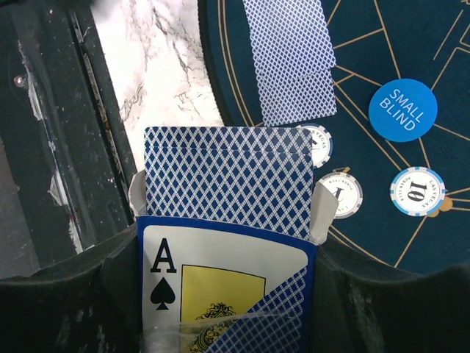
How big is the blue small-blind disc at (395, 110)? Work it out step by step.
True size ≈ 5.1 cm
Edges: (369, 110), (437, 110)
Size in pixels = 437 - 369 = 68 px
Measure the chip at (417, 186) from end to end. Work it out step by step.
True size ≈ 3.9 cm
Edges: (417, 167), (417, 215)
Size in pixels = 215 - 167 = 48 px
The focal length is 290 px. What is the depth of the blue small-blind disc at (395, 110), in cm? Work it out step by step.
Distance = focal length × true size / size in pixels = 290 × 5.1 / 68 = 21.8 cm
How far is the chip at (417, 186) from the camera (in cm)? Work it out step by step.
Distance = focal length × true size / size in pixels = 290 × 3.9 / 48 = 23.6 cm
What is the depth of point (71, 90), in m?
0.308
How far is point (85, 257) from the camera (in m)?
0.087
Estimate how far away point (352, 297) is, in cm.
6.3
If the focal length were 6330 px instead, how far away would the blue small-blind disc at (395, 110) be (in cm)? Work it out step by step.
Distance = focal length × true size / size in pixels = 6330 × 5.1 / 68 = 474.7 cm
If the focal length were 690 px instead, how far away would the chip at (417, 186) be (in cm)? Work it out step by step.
Distance = focal length × true size / size in pixels = 690 × 3.9 / 48 = 56.1 cm
